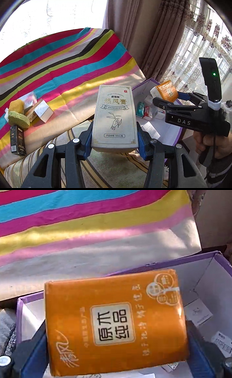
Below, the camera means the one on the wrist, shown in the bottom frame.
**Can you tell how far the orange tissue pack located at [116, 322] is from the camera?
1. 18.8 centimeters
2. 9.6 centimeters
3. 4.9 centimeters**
2

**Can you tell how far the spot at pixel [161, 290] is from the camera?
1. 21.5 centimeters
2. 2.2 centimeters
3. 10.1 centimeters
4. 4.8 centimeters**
3

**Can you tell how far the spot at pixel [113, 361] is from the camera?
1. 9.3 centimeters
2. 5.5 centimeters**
1

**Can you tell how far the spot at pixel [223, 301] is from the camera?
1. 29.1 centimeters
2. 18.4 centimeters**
1

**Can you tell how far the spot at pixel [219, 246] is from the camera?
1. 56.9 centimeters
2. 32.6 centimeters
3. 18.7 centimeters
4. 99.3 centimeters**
4

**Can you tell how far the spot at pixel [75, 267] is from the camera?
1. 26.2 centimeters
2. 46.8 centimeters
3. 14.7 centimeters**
1

